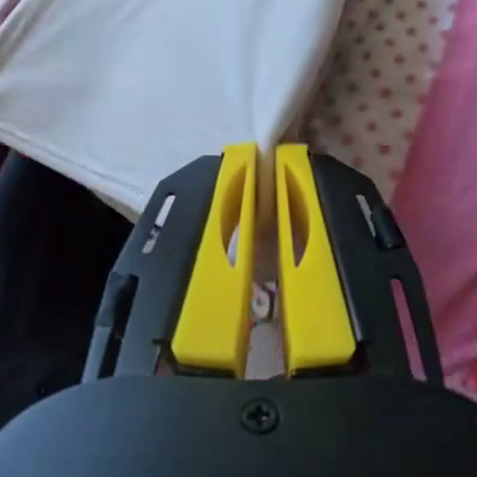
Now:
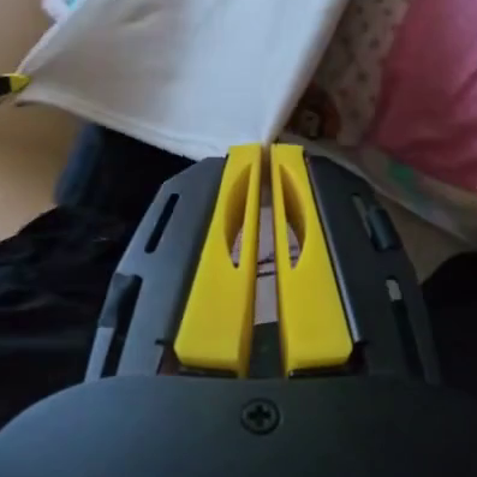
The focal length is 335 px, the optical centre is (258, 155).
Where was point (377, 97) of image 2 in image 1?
hidden
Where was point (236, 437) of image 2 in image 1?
on the gripper
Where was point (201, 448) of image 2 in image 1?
on the gripper
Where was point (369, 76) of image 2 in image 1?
hidden
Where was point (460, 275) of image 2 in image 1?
hidden
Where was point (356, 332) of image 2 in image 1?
on the gripper
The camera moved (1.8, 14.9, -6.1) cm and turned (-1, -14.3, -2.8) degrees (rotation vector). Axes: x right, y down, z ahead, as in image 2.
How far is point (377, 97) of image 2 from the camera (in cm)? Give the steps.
In image 1: hidden, so can't triangulate
Depth ≈ 25.6 cm
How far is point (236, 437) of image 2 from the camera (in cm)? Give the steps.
In image 1: it moves with the camera, so can't triangulate
Depth ≈ 4.1 cm
